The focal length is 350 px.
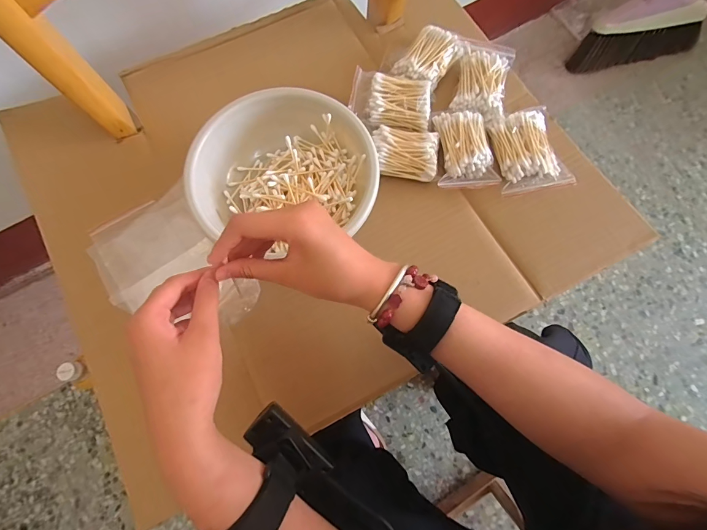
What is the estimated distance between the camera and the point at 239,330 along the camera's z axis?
0.380 m

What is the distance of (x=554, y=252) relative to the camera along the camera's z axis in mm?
388

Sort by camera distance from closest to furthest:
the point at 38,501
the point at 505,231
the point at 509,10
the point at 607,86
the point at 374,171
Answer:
the point at 374,171, the point at 505,231, the point at 38,501, the point at 607,86, the point at 509,10

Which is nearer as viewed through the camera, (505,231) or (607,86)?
(505,231)

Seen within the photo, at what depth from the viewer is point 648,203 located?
0.893 meters

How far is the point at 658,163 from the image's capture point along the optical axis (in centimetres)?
91.8

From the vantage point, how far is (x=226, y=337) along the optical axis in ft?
1.216

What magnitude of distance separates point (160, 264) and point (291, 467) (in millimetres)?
274

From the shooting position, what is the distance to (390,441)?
0.747 meters

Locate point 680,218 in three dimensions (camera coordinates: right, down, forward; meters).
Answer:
(0.814, -0.115, 0.874)

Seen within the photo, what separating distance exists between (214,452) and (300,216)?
0.154 metres

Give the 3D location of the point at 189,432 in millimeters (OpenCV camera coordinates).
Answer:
(-95, 97, 203)

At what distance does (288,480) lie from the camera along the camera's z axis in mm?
244

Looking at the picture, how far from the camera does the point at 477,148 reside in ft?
1.290

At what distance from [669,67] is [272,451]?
138.8 centimetres

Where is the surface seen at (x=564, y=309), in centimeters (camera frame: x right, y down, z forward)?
(49.4, 10.4, 82.2)

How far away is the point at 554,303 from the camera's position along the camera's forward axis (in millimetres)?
827

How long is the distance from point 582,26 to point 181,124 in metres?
1.177

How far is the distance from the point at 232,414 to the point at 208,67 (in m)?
0.448

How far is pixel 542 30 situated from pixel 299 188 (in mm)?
1094

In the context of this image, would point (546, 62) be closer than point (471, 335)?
No

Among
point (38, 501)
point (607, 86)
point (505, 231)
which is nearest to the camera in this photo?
point (505, 231)

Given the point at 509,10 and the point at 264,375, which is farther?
the point at 509,10
